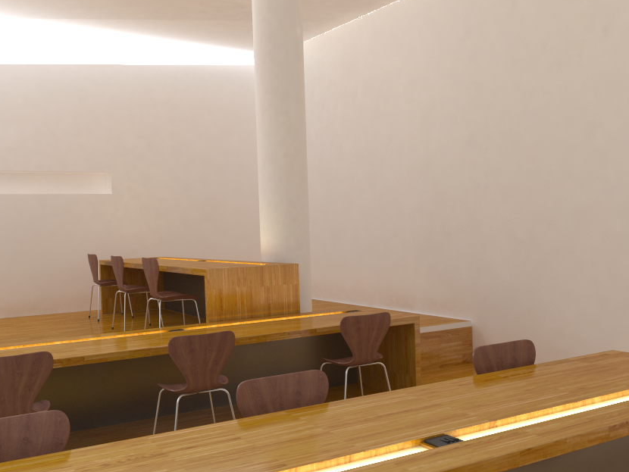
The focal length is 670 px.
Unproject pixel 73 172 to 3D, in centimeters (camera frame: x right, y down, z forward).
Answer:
(-285, -75, 788)

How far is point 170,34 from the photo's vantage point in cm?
792

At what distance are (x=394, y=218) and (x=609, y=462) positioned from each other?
4.97 metres

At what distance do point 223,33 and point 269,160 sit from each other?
298cm

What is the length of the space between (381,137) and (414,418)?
205 inches

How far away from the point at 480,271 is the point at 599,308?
1199mm

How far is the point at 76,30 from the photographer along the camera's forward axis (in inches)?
301

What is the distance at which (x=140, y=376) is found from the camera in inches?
175

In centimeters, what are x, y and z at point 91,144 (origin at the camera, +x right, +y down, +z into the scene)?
(-264, -109, 792)

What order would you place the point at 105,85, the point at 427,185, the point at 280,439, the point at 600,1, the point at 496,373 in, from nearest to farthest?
1. the point at 280,439
2. the point at 496,373
3. the point at 600,1
4. the point at 427,185
5. the point at 105,85

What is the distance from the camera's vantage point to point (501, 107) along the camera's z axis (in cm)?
572

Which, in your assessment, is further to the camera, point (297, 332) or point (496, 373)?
point (297, 332)

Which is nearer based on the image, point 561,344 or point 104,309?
point 561,344

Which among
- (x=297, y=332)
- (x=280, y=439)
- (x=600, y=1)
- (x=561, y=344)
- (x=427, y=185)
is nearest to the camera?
(x=280, y=439)

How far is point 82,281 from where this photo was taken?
7.85 meters

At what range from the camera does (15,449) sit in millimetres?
2018

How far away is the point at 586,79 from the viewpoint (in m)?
5.02

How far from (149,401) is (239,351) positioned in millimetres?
722

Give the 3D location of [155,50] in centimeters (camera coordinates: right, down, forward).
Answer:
(-200, -233, 847)

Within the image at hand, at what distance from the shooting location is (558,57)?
205 inches

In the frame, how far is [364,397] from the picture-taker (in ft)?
8.21

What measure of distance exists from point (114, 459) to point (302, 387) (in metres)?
0.86

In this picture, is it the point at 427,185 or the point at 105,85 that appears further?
the point at 105,85
